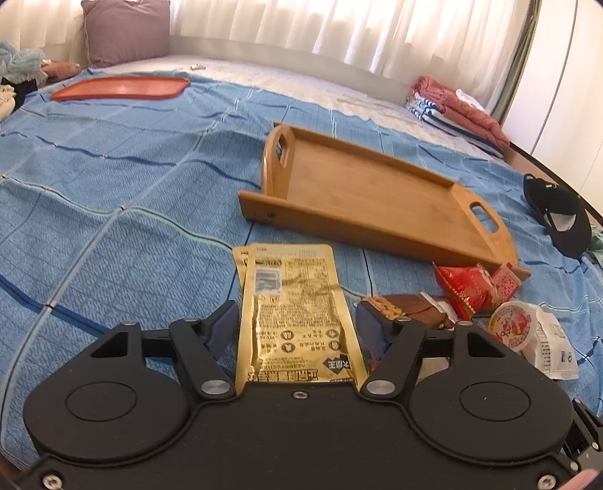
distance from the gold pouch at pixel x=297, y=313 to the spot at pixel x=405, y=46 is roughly 176 centimetres
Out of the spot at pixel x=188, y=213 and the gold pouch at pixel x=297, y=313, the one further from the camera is the spot at pixel x=188, y=213.
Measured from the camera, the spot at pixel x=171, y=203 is 22 centimetres away.
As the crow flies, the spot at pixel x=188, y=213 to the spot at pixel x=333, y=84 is 145 centimetres.
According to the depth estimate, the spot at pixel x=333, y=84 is 139 centimetres from the camera.
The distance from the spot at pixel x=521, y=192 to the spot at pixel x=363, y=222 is 84 centimetres.
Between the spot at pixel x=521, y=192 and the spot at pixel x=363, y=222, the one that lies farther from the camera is the spot at pixel x=521, y=192.
